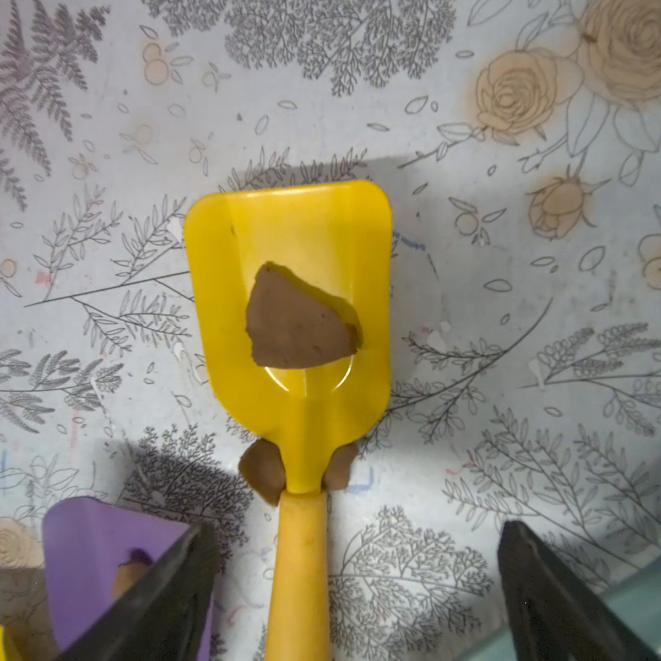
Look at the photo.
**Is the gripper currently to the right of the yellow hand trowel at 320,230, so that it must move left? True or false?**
true

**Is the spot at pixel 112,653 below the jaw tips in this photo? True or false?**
true

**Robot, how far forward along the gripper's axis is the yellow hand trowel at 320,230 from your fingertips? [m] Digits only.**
0.064

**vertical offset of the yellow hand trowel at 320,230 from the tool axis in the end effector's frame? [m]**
up by 0.060

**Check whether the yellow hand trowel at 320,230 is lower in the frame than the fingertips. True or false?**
false

